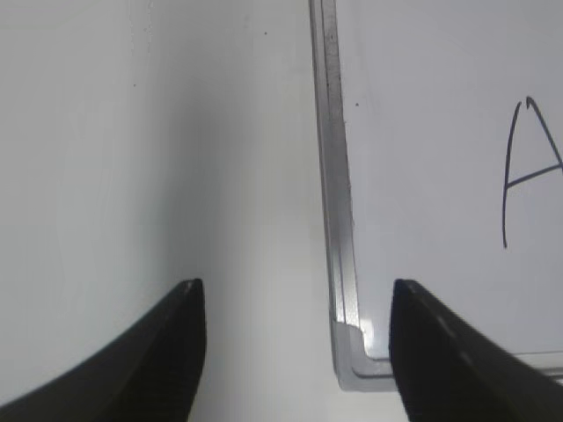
Point (244, 170) appears at a camera distance of 332 mm.
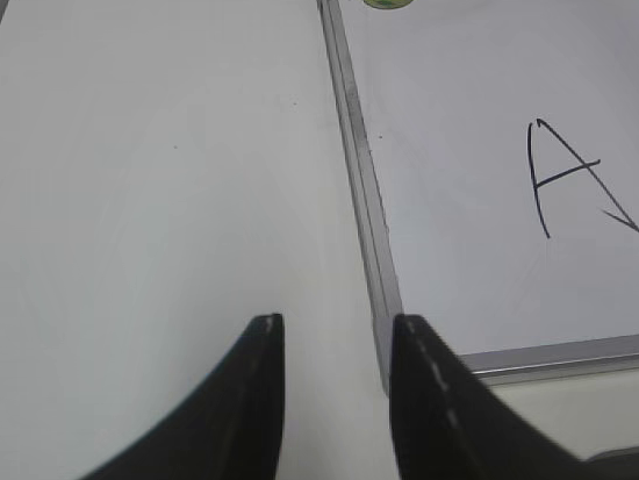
Point (378, 388) appears at a camera distance of 357 mm.
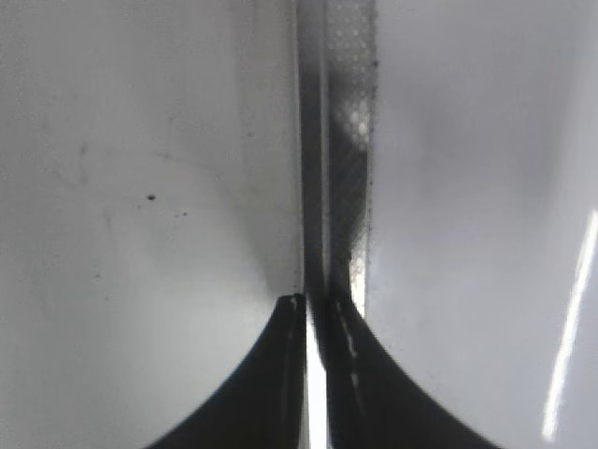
Point (240, 85) appears at a camera distance of 105 mm.
